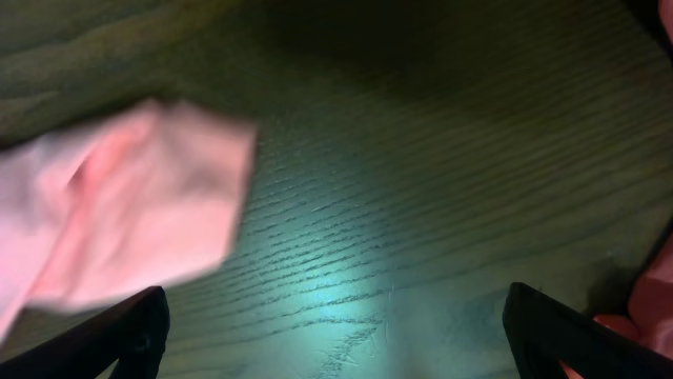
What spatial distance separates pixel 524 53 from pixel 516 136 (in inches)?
1.52

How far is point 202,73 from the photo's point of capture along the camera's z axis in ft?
0.545

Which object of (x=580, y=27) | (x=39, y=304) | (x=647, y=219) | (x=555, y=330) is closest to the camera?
(x=555, y=330)

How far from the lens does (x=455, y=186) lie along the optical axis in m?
0.175

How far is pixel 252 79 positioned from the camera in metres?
0.166

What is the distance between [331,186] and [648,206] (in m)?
0.163

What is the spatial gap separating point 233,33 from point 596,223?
0.207m

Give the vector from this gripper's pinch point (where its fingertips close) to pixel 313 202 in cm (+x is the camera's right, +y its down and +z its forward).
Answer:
(-1.0, -2.7, 8.5)

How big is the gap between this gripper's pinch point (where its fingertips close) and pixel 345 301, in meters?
0.103

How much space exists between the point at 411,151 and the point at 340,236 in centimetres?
5.8

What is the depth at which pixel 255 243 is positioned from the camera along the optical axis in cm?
18.7

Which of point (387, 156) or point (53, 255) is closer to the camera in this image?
point (387, 156)

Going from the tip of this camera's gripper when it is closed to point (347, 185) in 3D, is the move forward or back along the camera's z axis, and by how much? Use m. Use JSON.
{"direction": "forward", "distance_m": 0.082}

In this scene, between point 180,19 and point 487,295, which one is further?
point 487,295

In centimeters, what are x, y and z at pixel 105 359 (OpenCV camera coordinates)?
(-4.8, 3.6, 7.1)

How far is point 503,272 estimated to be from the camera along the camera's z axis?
0.185m

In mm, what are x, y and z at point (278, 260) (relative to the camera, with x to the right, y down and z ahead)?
(-31, 40, 189)

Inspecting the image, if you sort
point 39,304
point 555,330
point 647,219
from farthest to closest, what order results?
point 39,304 → point 647,219 → point 555,330

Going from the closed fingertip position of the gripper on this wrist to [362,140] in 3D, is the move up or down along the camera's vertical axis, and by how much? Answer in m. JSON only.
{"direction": "up", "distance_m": 0.059}

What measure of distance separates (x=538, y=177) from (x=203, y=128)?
0.172 meters

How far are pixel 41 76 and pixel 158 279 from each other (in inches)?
4.74

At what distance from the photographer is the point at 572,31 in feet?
0.509

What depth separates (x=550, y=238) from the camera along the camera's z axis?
18.0 centimetres

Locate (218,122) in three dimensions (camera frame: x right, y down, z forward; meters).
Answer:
(-0.058, -0.033, 0.172)

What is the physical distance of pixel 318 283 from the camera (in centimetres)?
19.1

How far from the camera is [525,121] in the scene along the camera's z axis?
0.544ft
